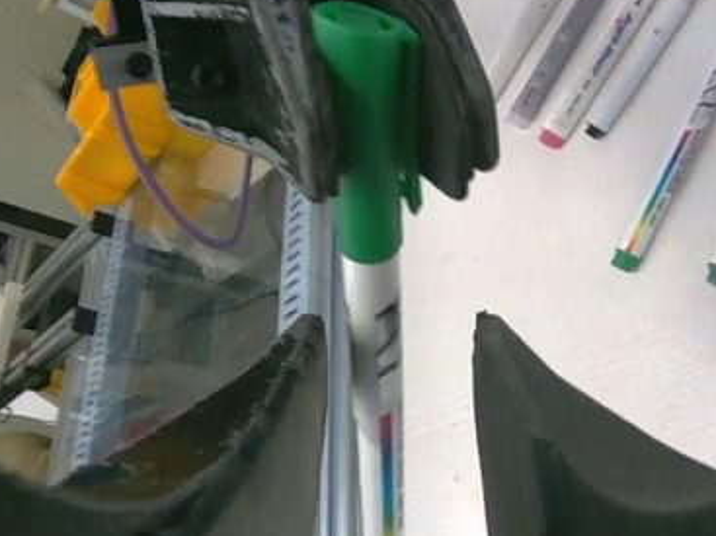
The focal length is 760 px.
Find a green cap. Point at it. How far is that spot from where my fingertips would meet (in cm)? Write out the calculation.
Where the fingertips would meet: at (401, 331), depth ≈ 14.9 cm
Green cap: at (369, 49), depth ≈ 10.2 cm
Ahead = object depth - fingertip depth = 10.2 - 14.9 = -4.7 cm
Right of the fingertips ≈ -0.4 cm
Down from the fingertips ≈ -4.3 cm
Distance = √(ahead² + right² + down²) = √((-4.7)² + (-0.4)² + (-4.3)²) = 6.4 cm
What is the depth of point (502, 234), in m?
0.385
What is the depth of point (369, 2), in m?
0.121
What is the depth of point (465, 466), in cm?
35.6
